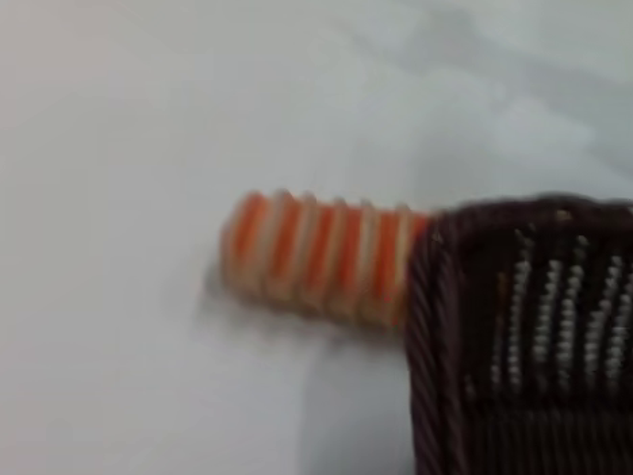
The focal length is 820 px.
What's the camera depth reading for the basket near x=595, y=368 in mm? A rough figure will do. Say it as you would aloud.
three hundred seventy-eight millimetres
the depth at the spot at pixel x=587, y=33 in mm? A rough figure will do. Say it as you would aloud.
five hundred eighty-two millimetres
Can you tell how far the spot at pixel x=599, y=299 is from the camera in mm? A rough figure will do. Say it as you would aloud.
three hundred fifty-eight millimetres
the bread near x=319, y=255 or the spot at pixel x=359, y=16 nearer to camera
the bread near x=319, y=255
What depth would a depth sensor at the camera report for the spot at pixel x=467, y=98 in mm? A rough figure will do. Say it as you would aloud.
five hundred twenty-four millimetres
